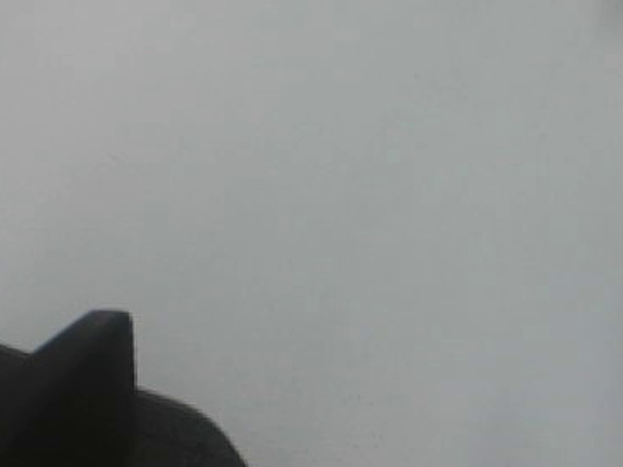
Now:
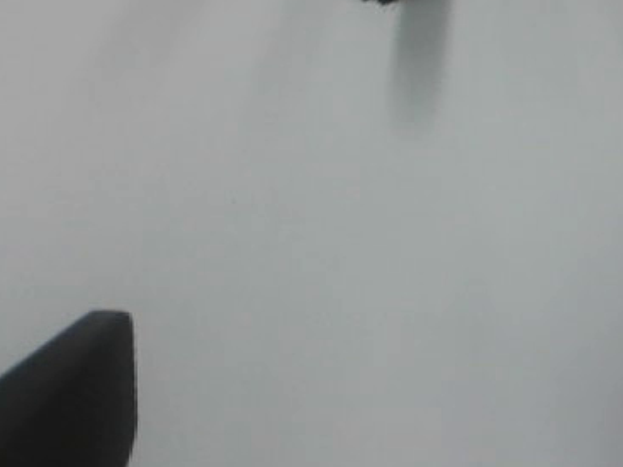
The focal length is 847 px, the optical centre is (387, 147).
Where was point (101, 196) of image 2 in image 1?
[284, 49]
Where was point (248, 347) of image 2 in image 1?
[413, 237]
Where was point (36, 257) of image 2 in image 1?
[215, 102]
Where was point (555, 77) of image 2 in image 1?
out of view
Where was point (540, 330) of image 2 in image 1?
out of view
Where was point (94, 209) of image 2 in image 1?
[276, 62]
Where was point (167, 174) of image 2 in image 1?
[352, 37]
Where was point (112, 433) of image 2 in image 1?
on the gripper
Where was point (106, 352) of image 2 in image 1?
on the gripper
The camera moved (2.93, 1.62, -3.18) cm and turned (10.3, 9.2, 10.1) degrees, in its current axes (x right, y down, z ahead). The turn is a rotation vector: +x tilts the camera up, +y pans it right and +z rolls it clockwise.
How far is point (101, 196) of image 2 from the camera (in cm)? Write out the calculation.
In image 1: (284, 49)
Lens distortion: small
Corrected for the turn = (284, 49) rotated by (-10.3, -9.2, -10.1) degrees = (140, 233)
Parallax in x = 140 - 101 = 39 px
Pixels from centre = 140 - 387 = -247 px
Depth = (focal length * move right - pixels from centre * move ahead) / parallax = (847 * 2.93 - (-247) * (-3.18)) / 39 = (2481.71 - 785.46) / 39 = 1696.25 / 39 = 43.5 cm
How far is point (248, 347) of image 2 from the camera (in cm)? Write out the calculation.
In image 1: (413, 237)
Lens distortion: small
Corrected for the turn = (413, 237) rotated by (-10.3, -9.2, -10.1) degrees = (305, 402)
Parallax in x = 305 - 248 = 57 px
Pixels from centre = 305 - 387 = -82 px
Depth = (focal length * move right - pixels from centre * move ahead) / parallax = (847 * 2.93 - (-82) * (-3.18)) / 57 = (2481.71 - 260.76) / 57 = 2220.95 / 57 = 39.0 cm
